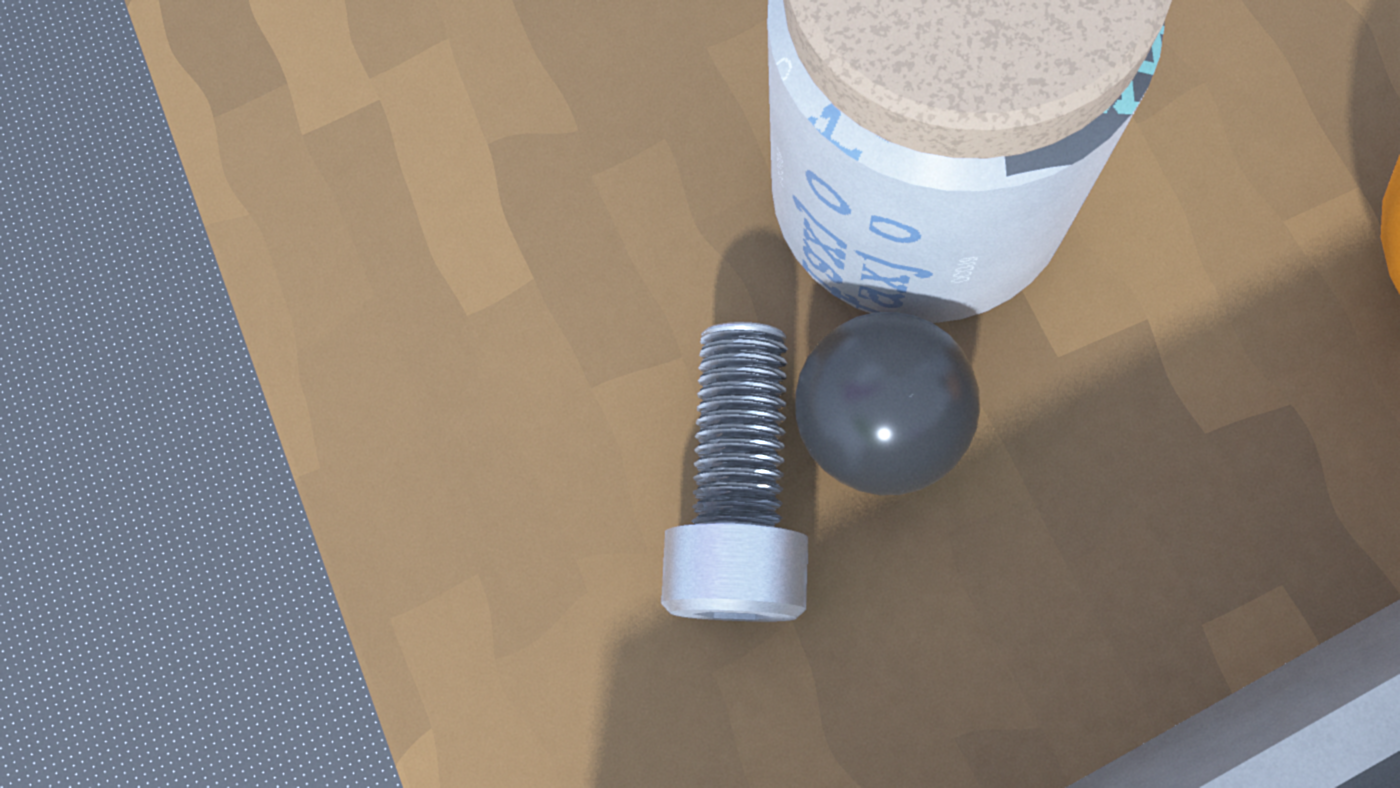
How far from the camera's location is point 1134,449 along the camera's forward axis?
296 millimetres

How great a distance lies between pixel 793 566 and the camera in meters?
0.270

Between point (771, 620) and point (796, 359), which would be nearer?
point (771, 620)

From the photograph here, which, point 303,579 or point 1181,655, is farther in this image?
point 303,579

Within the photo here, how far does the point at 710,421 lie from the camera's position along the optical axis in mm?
283

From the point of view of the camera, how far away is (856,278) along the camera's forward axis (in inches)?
11.19

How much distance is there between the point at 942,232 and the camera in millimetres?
246

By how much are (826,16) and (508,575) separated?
14.8 cm

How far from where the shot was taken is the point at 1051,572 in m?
0.290

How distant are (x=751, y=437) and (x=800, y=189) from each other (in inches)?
2.11

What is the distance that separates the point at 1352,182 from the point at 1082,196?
0.094 m

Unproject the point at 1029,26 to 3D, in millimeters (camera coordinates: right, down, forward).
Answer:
(54, -60, 212)

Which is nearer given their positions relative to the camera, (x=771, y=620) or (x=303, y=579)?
(x=771, y=620)

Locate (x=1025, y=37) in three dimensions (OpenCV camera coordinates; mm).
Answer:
(53, -58, 212)

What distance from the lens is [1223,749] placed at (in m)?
0.226

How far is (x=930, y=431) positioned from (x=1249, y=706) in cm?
8.2

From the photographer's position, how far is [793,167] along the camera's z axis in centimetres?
26.1
